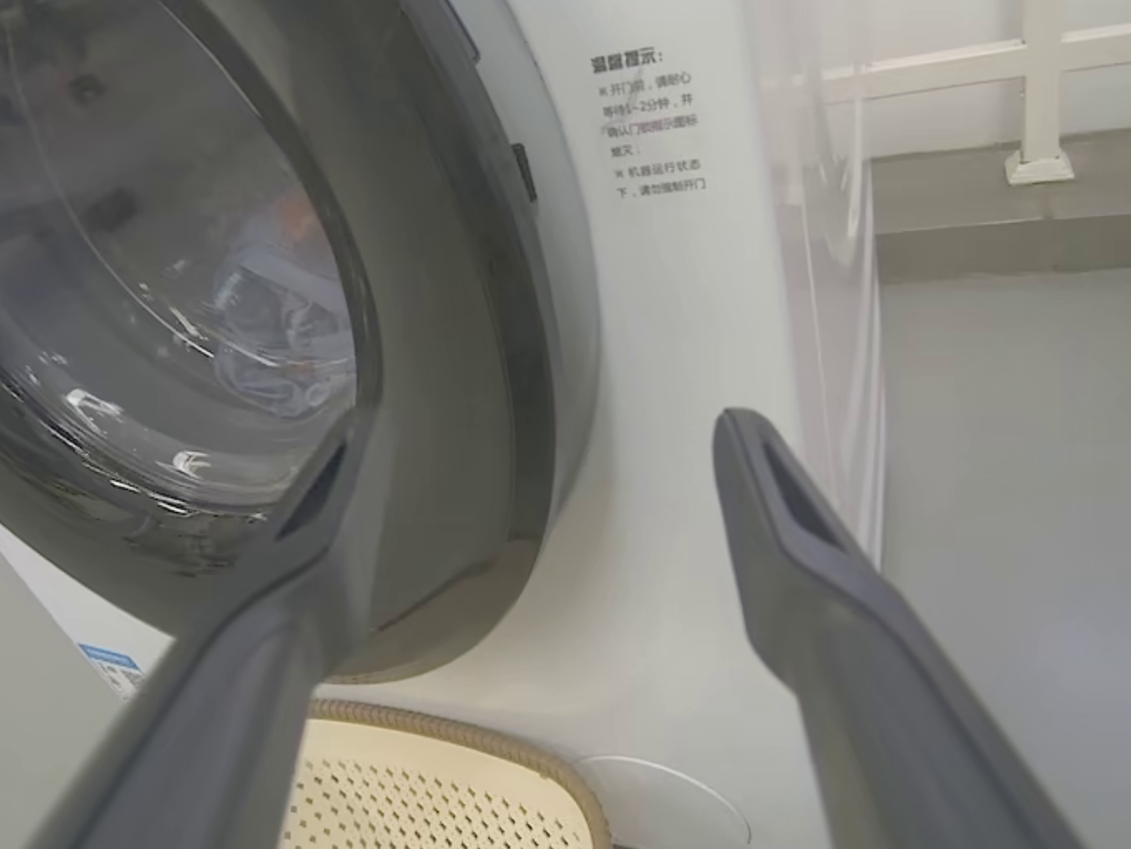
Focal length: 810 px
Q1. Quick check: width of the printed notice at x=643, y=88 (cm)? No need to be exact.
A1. About 3 cm.

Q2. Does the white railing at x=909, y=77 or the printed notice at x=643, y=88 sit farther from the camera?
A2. The white railing is the farther one.

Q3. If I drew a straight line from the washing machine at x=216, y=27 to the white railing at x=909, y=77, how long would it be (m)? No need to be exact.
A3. 1.07 m or so.

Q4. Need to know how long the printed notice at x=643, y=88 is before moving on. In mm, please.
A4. Roughly 47 mm.

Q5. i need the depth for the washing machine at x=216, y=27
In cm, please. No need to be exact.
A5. Roughly 25 cm.

